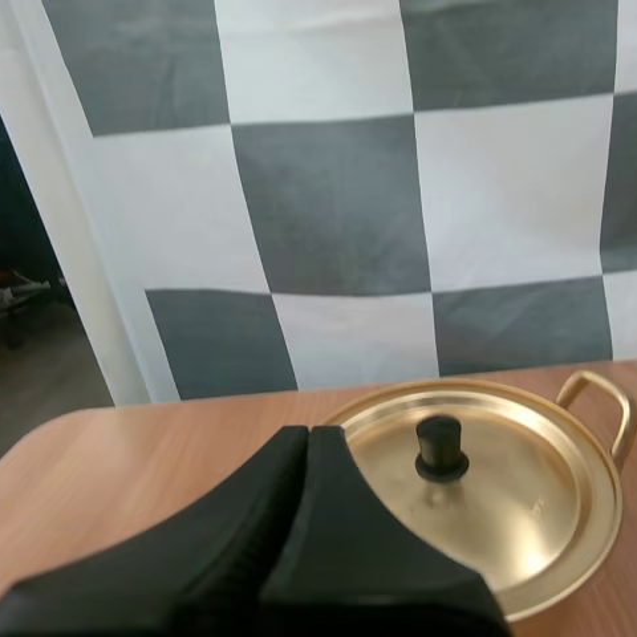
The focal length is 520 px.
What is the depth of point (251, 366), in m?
0.563
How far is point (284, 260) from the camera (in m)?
0.478
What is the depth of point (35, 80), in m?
0.451
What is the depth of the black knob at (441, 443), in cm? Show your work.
Actual span ≈ 3.2 cm
Edges: (441, 414), (441, 481)
Span in the image = 481 - 414 = 67 px
Depth = focal length · actual span / span in the image = 520 · 3.2 / 67 = 24.8 cm
